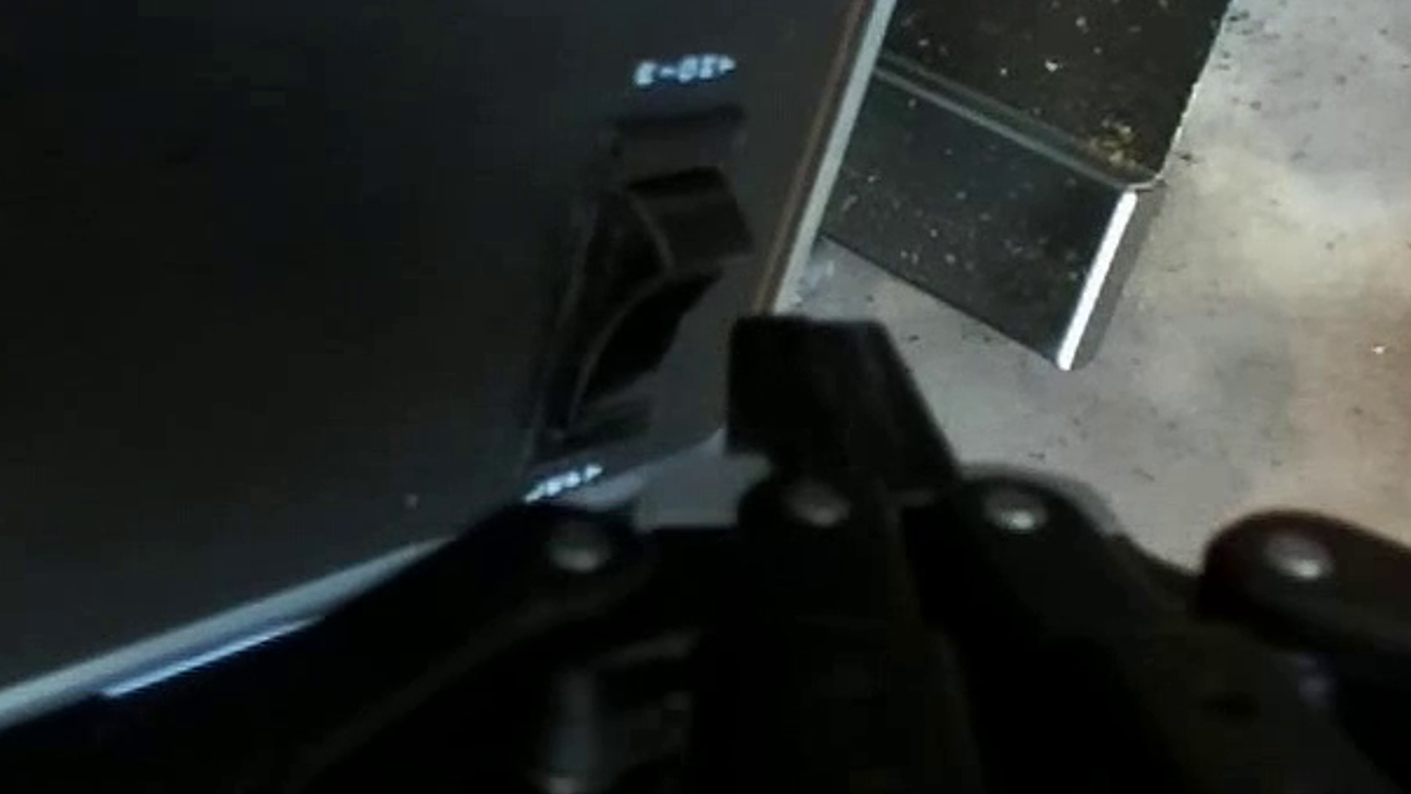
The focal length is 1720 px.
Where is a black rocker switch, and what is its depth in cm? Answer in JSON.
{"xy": [672, 233], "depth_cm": 18.3}
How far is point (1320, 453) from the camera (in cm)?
29.6
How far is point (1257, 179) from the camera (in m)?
0.298
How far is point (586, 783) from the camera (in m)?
0.123
